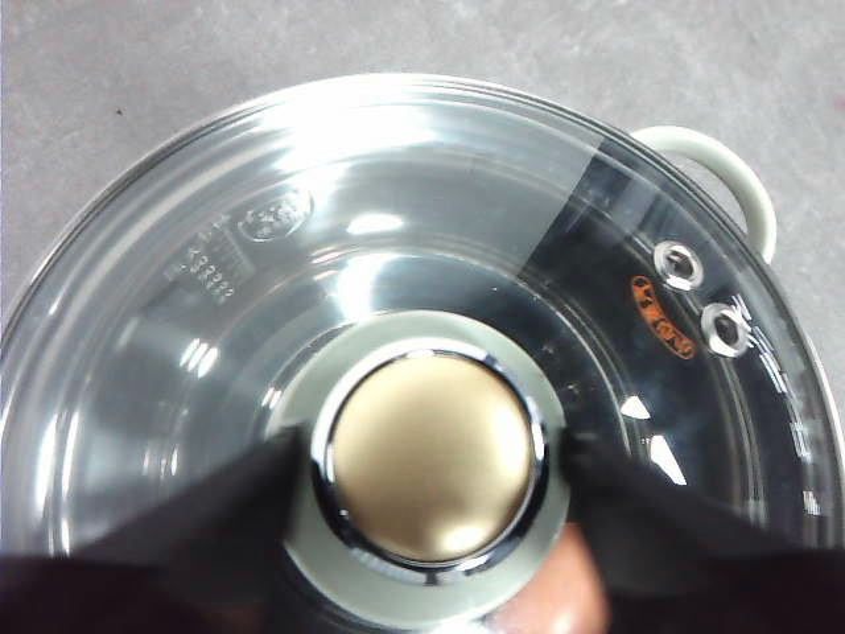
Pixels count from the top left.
I want to point straight at the egg seen at (572,597). In my camera view, up or down?
Answer:
Down, as the camera sees it.
Align with the egg seen at (572,597): left or right?
Answer:
Right.
